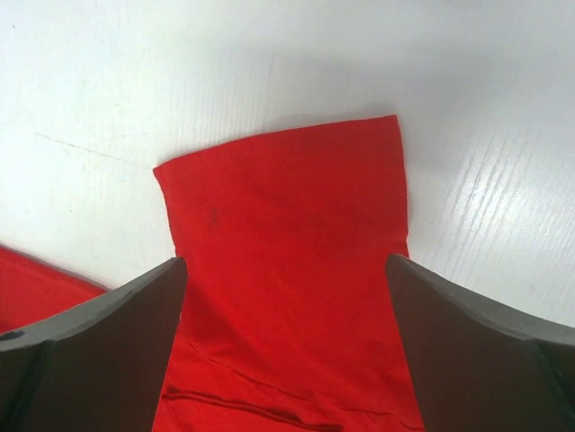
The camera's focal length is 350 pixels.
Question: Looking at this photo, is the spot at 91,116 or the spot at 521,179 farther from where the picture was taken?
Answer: spot at 91,116

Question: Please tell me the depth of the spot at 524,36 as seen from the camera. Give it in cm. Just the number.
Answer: 15.8

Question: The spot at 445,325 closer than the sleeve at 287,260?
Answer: Yes.

